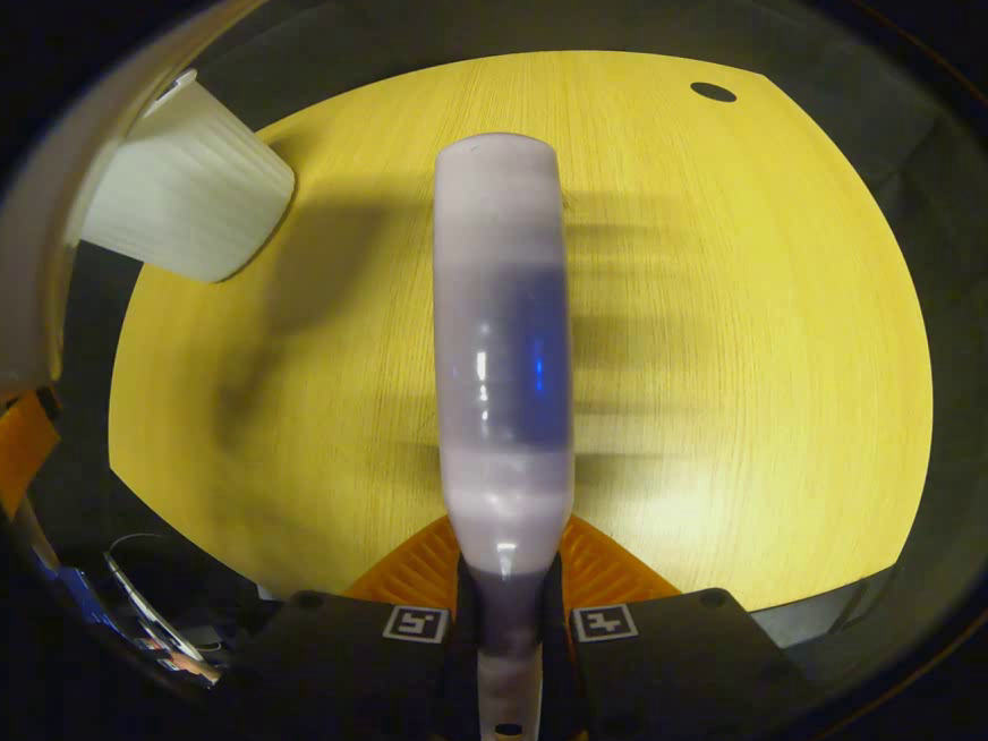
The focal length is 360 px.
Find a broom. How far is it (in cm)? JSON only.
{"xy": [504, 340], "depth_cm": 9.3}
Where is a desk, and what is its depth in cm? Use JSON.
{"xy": [748, 385], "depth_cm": 18.6}
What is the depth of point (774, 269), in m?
0.190
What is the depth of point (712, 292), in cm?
19.8
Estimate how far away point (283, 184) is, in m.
0.269
